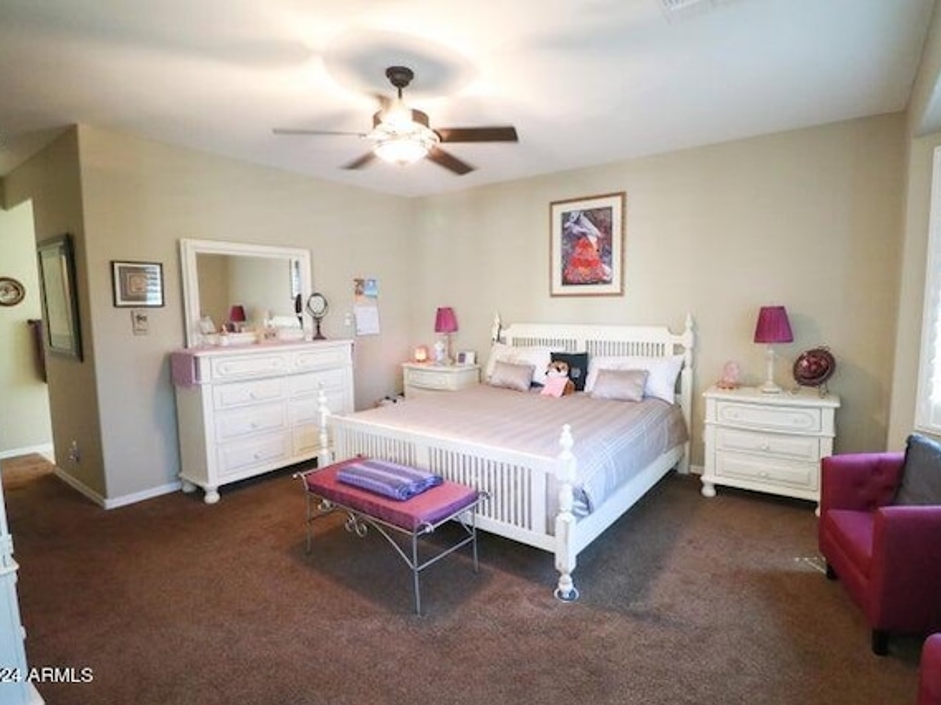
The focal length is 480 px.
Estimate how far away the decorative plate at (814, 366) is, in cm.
338.7
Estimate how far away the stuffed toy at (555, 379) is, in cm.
415.2
